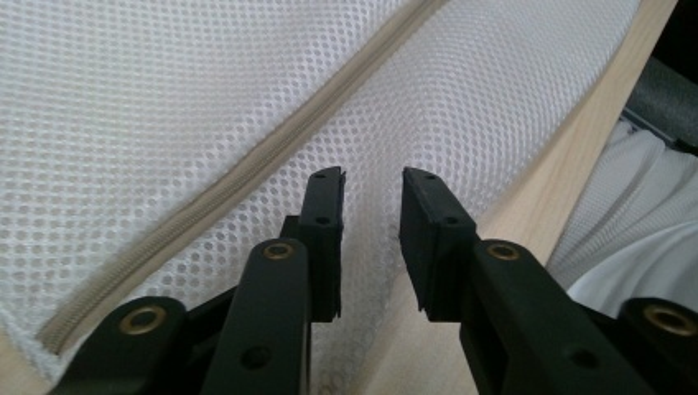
depth to the point at (496, 150) - 12.9 cm.
the point at (591, 349) distance to camera - 4.9 cm.
distance from camera to the point at (211, 155) - 10.2 cm.
viewer distance to the point at (386, 134) - 12.2 cm.
nearest pick (the point at (298, 86), the point at (497, 60)) - The point at (298, 86).
the point at (353, 175) z-depth - 11.7 cm.
